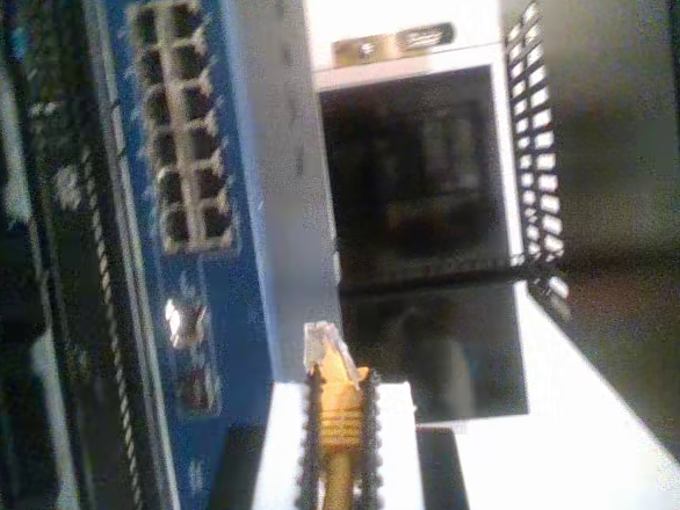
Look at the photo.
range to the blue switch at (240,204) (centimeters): 26
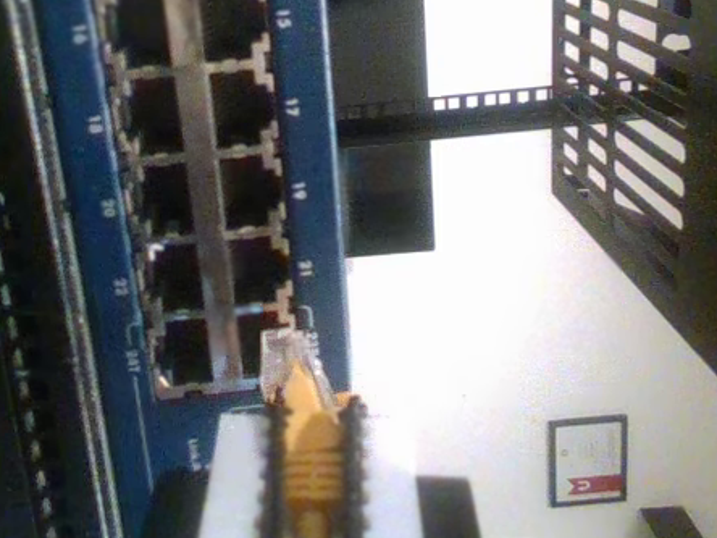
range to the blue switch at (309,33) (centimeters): 16
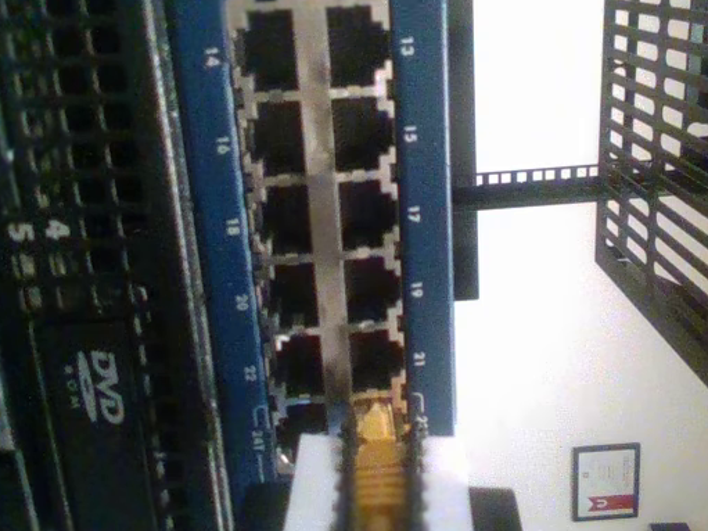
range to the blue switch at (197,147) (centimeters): 14
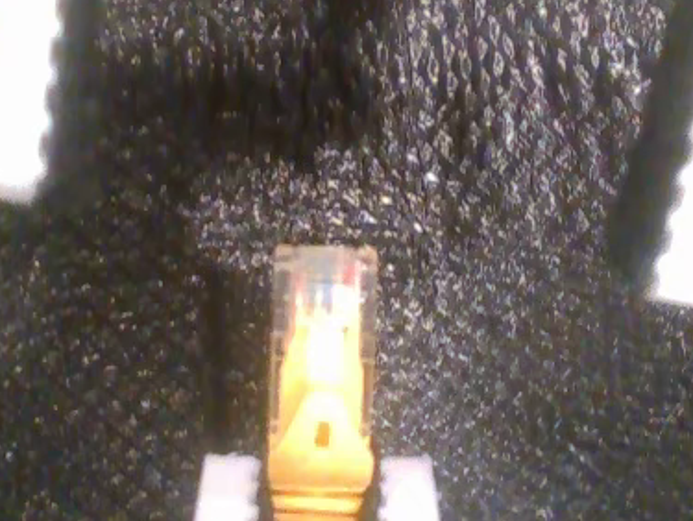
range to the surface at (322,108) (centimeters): 42
